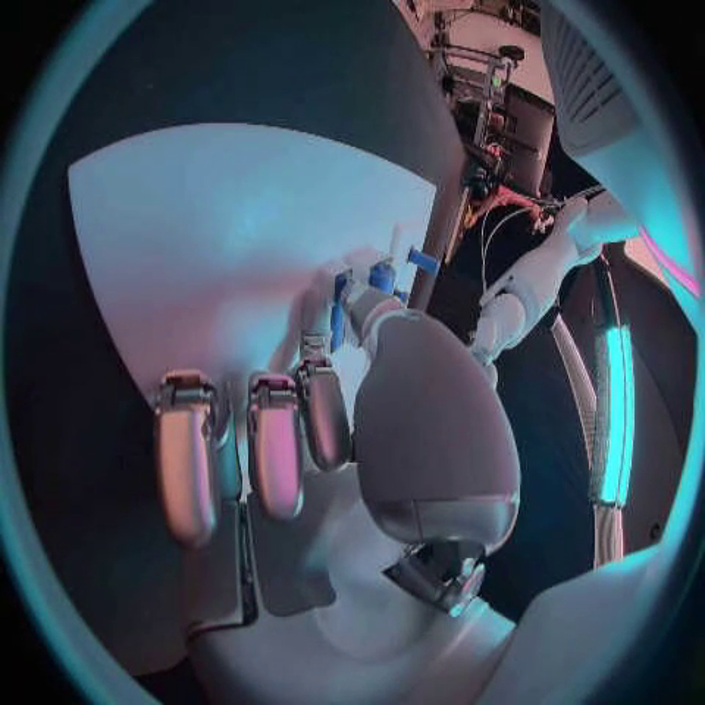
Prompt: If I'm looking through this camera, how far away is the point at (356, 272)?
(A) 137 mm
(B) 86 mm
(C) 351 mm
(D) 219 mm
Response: (A)

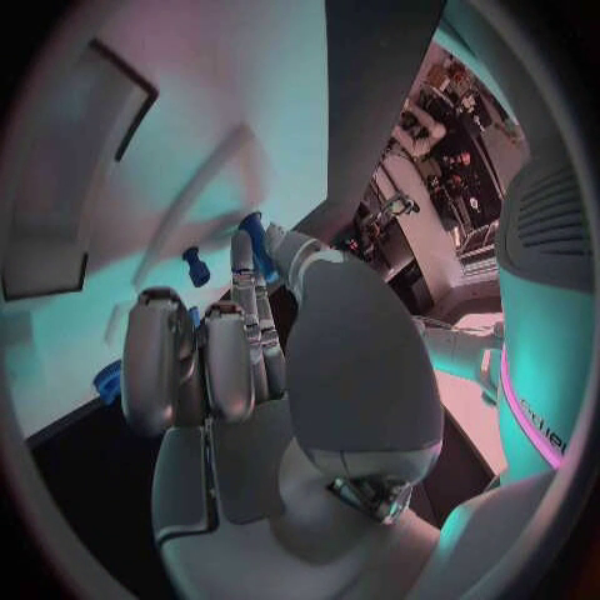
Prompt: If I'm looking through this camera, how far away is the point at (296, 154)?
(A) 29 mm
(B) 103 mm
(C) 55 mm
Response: (B)

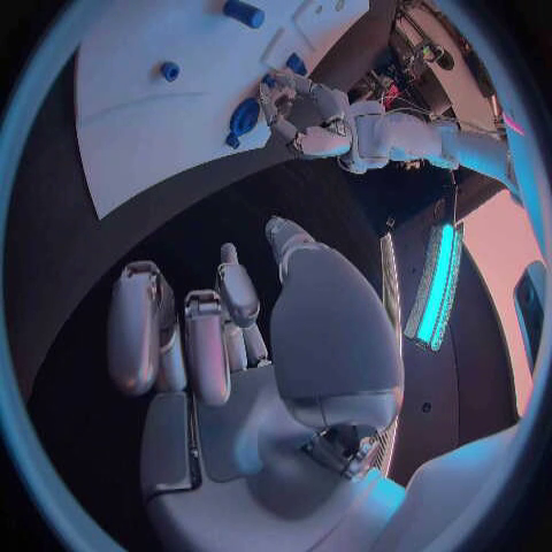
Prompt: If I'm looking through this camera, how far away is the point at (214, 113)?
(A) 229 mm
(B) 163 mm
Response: (B)

